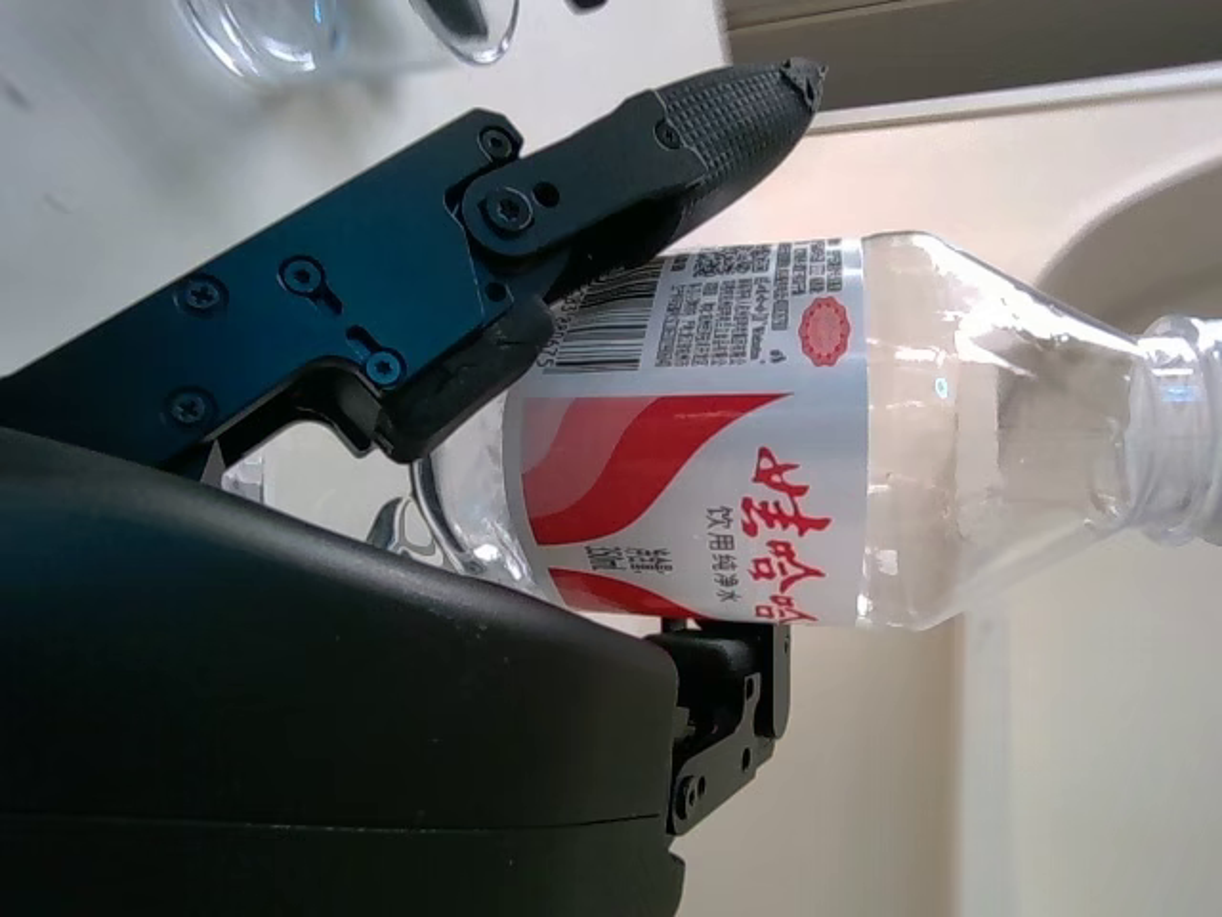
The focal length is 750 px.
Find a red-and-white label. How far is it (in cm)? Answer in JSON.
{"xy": [684, 425], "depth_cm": 9.6}
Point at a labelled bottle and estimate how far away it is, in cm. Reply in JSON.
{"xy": [837, 430], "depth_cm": 9.1}
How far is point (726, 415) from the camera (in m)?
0.095
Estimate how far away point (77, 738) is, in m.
0.045
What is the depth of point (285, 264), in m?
0.075
